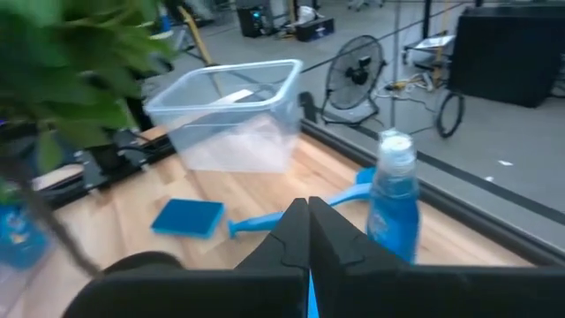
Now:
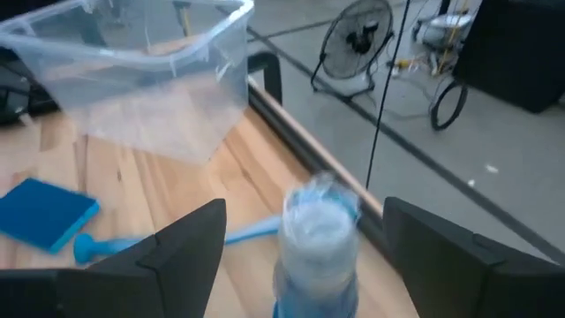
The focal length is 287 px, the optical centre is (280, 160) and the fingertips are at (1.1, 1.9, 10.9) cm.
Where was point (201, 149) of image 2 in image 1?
[280, 163]
